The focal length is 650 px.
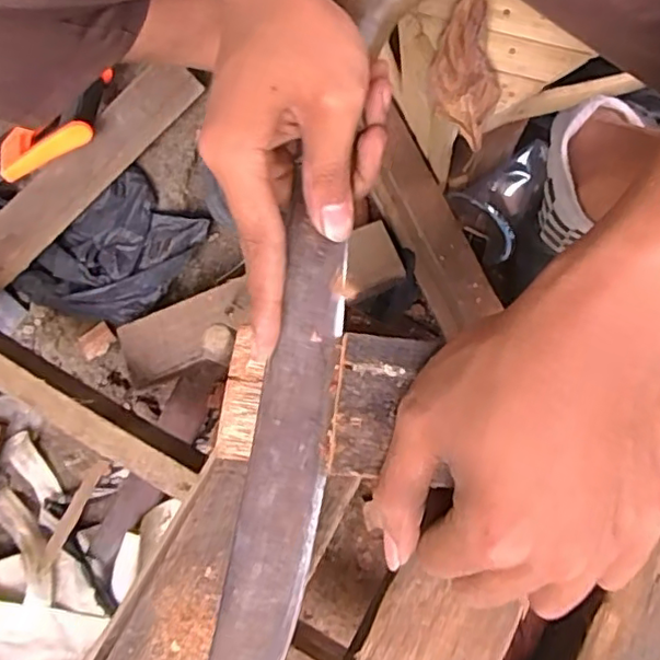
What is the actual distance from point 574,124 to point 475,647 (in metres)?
0.412

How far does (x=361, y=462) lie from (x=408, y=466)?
0.025 metres

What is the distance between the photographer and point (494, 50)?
431 mm

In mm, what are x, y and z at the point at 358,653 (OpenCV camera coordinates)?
(14, 137, 308)

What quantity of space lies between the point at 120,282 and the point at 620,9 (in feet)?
1.792

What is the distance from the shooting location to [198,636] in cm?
31.1

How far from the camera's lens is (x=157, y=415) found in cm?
71.5

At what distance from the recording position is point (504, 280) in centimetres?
69.4

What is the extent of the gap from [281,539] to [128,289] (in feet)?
1.583

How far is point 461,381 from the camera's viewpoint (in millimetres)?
241

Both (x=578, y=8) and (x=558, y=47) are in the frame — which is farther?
(x=558, y=47)

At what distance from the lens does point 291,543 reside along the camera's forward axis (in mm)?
276

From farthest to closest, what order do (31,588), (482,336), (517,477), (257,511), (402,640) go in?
(31,588) > (402,640) > (257,511) > (482,336) > (517,477)

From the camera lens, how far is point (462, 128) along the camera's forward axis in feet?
1.442

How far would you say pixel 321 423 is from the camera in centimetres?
28.3

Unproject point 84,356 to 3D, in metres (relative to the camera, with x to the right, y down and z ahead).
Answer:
(-0.254, 0.021, 0.712)

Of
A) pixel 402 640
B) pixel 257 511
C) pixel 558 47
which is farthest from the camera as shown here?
pixel 558 47

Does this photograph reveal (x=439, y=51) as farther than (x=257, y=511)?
Yes

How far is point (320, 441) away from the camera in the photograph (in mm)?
283

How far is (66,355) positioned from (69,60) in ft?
1.208

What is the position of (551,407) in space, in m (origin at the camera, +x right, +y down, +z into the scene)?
(0.077, 0.025, 0.227)

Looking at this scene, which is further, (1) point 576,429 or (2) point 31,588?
(2) point 31,588

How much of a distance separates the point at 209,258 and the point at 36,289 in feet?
0.581
